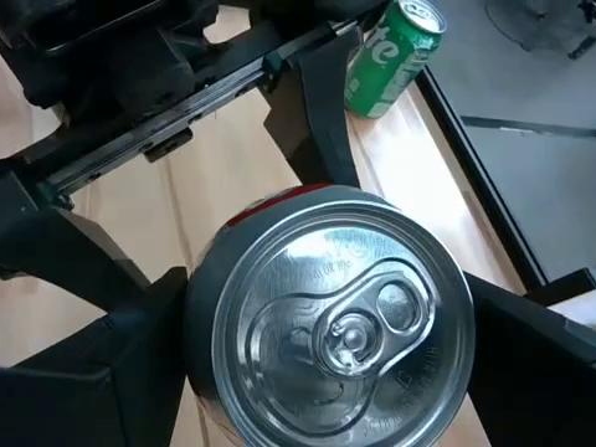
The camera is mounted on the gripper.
Query: Report the depth value at pixel <135, 40>. [cm] Format: JSON
Result: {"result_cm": 11}
Query: Is pixel <256, 126> set back farther from the camera than pixel <580, 173>? Format: JSON
Result: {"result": false}
Query: If I'm looking through this camera, how far away is pixel <152, 111>? [cm] Format: JSON
Result: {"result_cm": 12}
Query: Depth estimate for pixel <200, 65>, please. [cm] Format: JSON
Result: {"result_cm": 13}
Query: Measure pixel <256, 126> to pixel <468, 60>, straight line. [cm] Format: JSON
Result: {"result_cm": 240}
Query: Give me the range from the camera to pixel <199, 212>. [cm] Format: JSON
Result: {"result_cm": 33}
Query: What's the spatial distance between pixel <580, 173> and pixel <199, 212>? [cm] Format: JSON
Result: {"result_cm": 253}
